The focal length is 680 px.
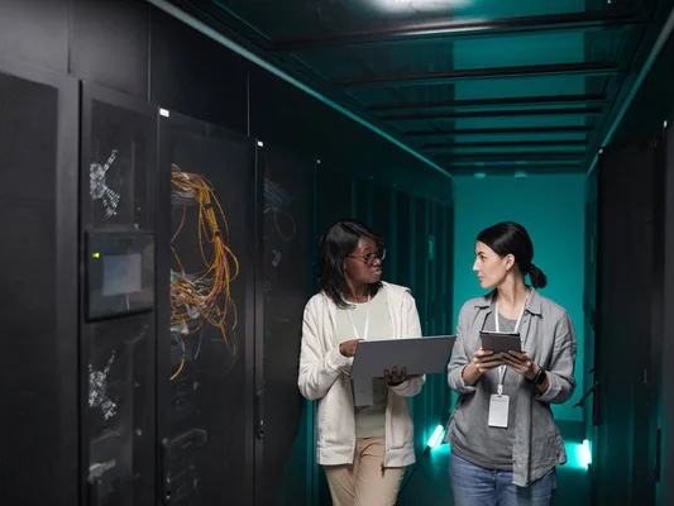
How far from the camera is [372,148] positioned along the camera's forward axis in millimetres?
4809

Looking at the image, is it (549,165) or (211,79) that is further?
(549,165)

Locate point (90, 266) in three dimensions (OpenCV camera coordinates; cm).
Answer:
(-64, 3, 176)

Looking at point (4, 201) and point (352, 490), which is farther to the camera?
point (352, 490)

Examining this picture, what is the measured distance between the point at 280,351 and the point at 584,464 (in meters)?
4.61

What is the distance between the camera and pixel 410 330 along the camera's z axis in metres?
3.05

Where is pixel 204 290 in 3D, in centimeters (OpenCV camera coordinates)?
(-47, 13, 239)

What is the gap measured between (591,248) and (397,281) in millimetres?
2587

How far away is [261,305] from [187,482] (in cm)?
81

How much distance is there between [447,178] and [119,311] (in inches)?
268

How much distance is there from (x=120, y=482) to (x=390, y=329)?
57.1 inches

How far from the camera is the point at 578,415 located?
27.6 feet

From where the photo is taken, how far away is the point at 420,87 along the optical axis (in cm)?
388

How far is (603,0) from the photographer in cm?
240

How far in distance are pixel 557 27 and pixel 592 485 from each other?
3.28 m

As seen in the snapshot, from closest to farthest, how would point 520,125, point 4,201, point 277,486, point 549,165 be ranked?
1. point 4,201
2. point 277,486
3. point 520,125
4. point 549,165

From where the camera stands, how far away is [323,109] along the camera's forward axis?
3827 mm

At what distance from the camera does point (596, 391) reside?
3.82 metres

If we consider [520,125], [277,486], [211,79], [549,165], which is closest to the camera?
[211,79]

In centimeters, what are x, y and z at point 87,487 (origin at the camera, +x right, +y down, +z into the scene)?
(-66, 62, 178)

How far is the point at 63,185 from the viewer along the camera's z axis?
5.53 ft

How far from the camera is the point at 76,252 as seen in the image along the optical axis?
1731 mm

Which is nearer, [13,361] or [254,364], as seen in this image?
[13,361]
